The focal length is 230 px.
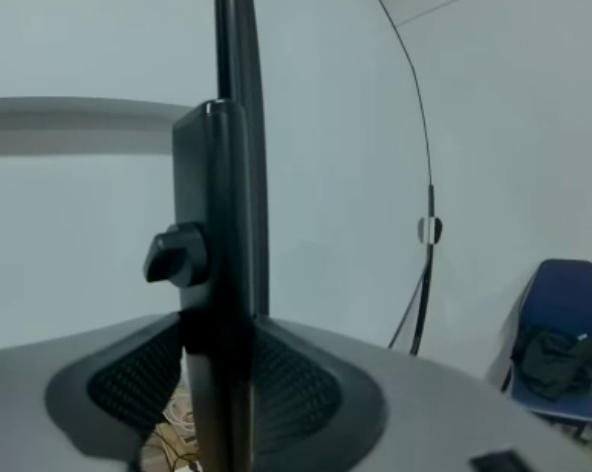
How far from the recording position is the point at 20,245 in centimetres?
41.9

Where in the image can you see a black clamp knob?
(173, 255)

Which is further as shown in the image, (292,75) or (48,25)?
(292,75)

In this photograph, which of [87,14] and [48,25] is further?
[87,14]

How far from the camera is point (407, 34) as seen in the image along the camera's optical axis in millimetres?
1088

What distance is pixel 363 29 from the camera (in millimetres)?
1213

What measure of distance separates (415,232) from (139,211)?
1.46 meters

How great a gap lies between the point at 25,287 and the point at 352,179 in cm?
153.1

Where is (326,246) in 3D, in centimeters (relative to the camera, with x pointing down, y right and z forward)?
(5.5, 15.5, 121.5)

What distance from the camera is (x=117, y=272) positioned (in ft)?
2.30

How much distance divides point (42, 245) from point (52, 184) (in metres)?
0.22

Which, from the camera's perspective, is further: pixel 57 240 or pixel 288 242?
pixel 288 242

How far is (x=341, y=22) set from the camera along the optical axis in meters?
1.13

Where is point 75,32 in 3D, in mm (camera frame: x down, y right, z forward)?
(-642, -644, 327)

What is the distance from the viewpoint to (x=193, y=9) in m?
0.62

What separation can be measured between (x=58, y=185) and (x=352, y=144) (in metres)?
1.37

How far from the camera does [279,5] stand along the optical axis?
94.1 centimetres

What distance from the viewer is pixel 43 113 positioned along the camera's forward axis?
0.40 metres
